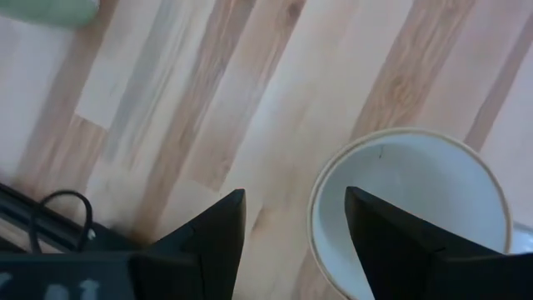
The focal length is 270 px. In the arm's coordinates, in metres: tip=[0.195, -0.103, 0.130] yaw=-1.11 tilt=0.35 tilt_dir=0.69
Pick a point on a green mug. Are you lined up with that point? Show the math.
Green mug: at (62, 12)
Spot straight below the gripper: (293, 171)
Gap right in the picture ~ -0.203 m
Gap up in the picture ~ 0.142 m
Picture right, in the arm's axes = (cos(yaw), sin(yaw)) = (cos(-1.11), sin(-1.11)) = (0.445, -0.896)
Picture up, in the arm's axes = (-sin(yaw), cos(yaw)) = (0.896, 0.445)
Move = gap right * picture right + gap up * picture up = -0.203 * (0.445, -0.896) + 0.142 * (0.896, 0.445) = (0.037, 0.245) m
New position = tip + move = (0.195, -0.103) + (0.037, 0.245) = (0.232, 0.142) m
Distance to move = sqrt(0.037**2 + 0.245**2) = 0.248 m
Lined up (within 0.02 m)? 0.248 >= 0.02, so no
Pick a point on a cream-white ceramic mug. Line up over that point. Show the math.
Cream-white ceramic mug: at (410, 165)
Spot straight below the gripper: (293, 171)
Gap right in the picture ~ 0.104 m
Gap up in the picture ~ 0.007 m
Picture right, in the arm's axes = (cos(yaw), sin(yaw)) = (cos(-1.11), sin(-1.11)) = (0.445, -0.896)
Picture up, in the arm's axes = (-sin(yaw), cos(yaw)) = (0.896, 0.445)
Move = gap right * picture right + gap up * picture up = 0.104 * (0.445, -0.896) + 0.007 * (0.896, 0.445) = (0.053, -0.090) m
New position = tip + move = (0.195, -0.103) + (0.053, -0.090) = (0.248, -0.193) m
Distance to move = sqrt(0.053**2 + (-0.090)**2) = 0.104 m
Lined up already (within 0.02 m)? 0.104 >= 0.02, so no
